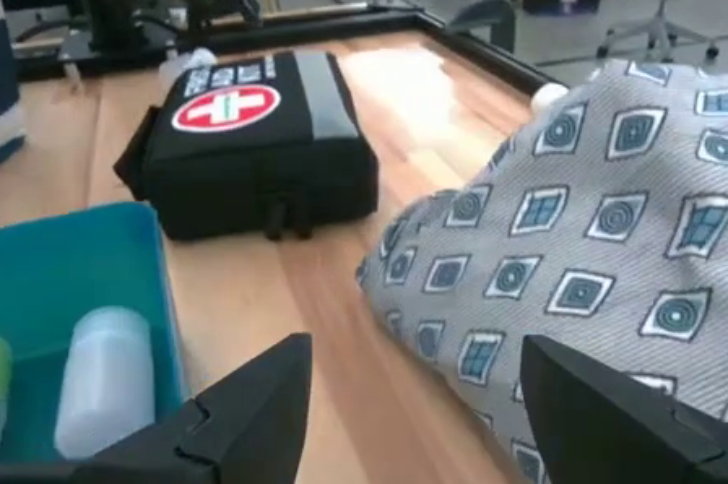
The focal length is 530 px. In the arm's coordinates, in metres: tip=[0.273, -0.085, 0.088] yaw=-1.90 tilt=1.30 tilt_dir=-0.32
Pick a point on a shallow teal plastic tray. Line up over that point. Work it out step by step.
Shallow teal plastic tray: at (15, 276)
Going straight down, the gripper lands: below the image
Offset right in the image ≈ -0.171 m
Offset up in the image ≈ 0.108 m
Image right, in the arm's axes = (cos(yaw), sin(yaw)) = (cos(-1.90), sin(-1.90)) = (-0.323, -0.946)
Image up, in the arm's axes = (-sin(yaw), cos(yaw)) = (0.946, -0.323)
Move = offset right × image right + offset up × image up = -0.171 × (-0.323, -0.946) + 0.108 × (0.946, -0.323) = (0.157, 0.127) m
Target = tip + move = (0.273, -0.085) + (0.157, 0.127) = (0.430, 0.042) m
Distance to move = √(0.157² + 0.127²) = 0.202 m
Lined up already (within 0.02 m)? 0.202 ≥ 0.02, so no
